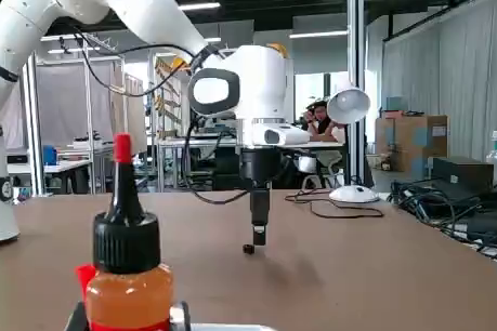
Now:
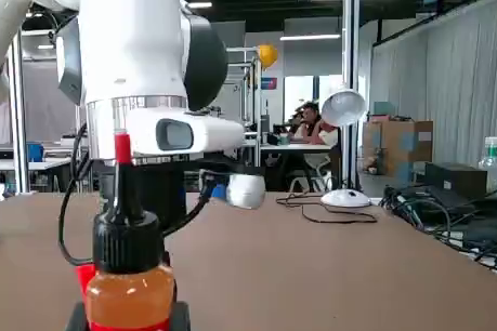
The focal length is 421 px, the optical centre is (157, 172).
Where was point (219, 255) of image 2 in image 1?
[229, 250]
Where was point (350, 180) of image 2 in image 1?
[358, 176]
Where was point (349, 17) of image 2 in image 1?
[353, 17]
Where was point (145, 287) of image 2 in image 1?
moved
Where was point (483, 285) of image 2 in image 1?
[483, 273]
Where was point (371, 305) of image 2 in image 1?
[373, 293]
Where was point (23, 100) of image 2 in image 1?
[37, 104]
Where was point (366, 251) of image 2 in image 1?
[371, 244]
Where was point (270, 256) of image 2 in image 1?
[277, 250]
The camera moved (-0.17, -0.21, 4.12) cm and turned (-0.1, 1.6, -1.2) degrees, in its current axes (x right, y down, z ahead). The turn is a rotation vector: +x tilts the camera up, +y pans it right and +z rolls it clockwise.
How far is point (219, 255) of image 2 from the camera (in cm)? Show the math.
In image 1: (229, 250)
Lens distortion: small
Without the rotation = (229, 250) rotated by (0.1, -1.6, 1.2) degrees = (215, 250)
Disparity in y = 250 - 255 = -5 px, too small to triangulate
Depth ~ 79.1 cm
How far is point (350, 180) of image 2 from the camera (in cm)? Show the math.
In image 1: (358, 176)
Lens distortion: small
Without the rotation = (358, 176) rotated by (0.1, -1.6, 1.2) degrees = (344, 179)
Disparity in x = 344 - 350 = -6 px, too small to triangulate
Depth ~ 135.9 cm
